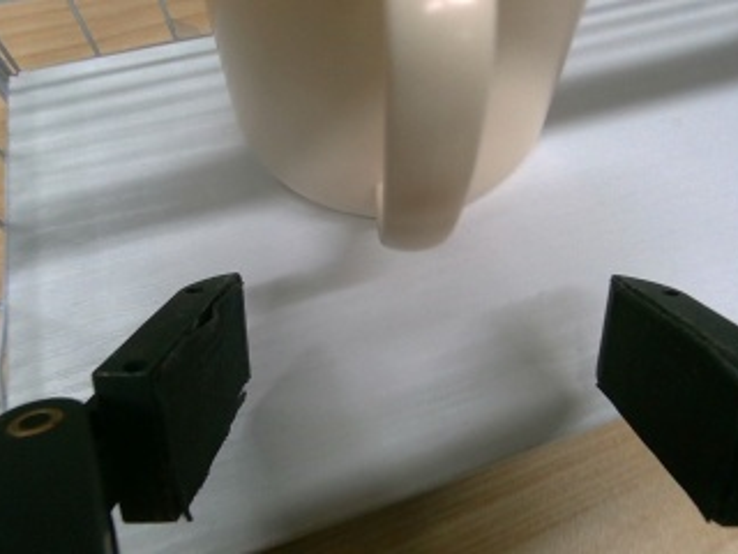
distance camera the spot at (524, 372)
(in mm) 113
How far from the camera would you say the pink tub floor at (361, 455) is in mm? Pink tub floor not found.
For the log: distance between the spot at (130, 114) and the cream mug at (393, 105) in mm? 120
